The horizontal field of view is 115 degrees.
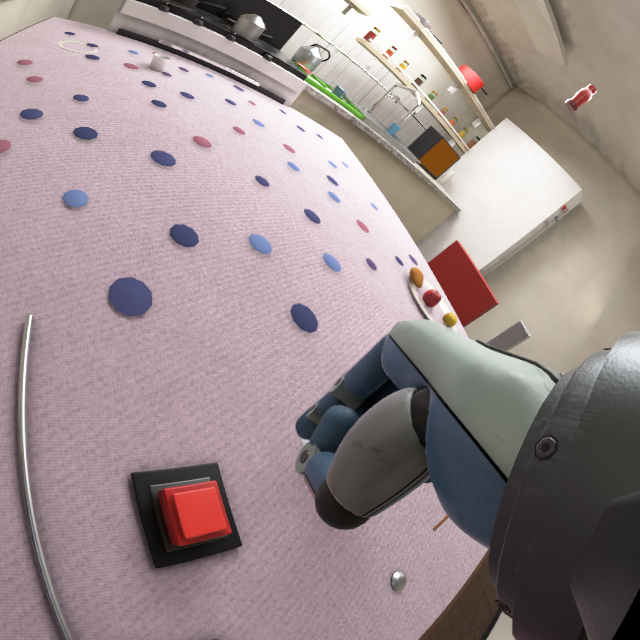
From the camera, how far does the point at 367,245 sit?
3.205 ft

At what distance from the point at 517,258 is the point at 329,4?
10.211 feet

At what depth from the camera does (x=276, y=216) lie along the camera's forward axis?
0.711 m

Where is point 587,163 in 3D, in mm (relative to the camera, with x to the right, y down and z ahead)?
(2892, -1692, 2282)

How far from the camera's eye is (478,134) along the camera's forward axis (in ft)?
10.673

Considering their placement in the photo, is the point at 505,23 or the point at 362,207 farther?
the point at 505,23

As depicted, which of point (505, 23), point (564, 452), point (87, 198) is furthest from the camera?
point (505, 23)

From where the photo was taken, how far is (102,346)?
305mm

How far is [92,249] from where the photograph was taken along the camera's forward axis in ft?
1.155

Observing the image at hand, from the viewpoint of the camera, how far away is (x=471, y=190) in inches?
118.35

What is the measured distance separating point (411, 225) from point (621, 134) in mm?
2398

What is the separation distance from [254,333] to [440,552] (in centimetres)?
52.3

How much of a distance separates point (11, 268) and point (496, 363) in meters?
0.461

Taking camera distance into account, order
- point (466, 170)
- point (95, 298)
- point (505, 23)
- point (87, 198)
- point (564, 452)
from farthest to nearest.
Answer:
point (466, 170), point (505, 23), point (87, 198), point (95, 298), point (564, 452)

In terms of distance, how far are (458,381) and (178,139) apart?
809mm

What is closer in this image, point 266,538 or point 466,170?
point 266,538

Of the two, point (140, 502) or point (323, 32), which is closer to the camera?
point (140, 502)

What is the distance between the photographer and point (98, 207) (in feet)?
1.276

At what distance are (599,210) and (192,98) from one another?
3604 millimetres

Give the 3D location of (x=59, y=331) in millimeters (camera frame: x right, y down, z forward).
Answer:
(-292, 13, 274)

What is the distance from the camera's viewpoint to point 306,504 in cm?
36.5

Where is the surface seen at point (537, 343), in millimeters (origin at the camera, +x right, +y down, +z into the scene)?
(2224, 240, 2728)

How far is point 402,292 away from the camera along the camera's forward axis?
3.124ft
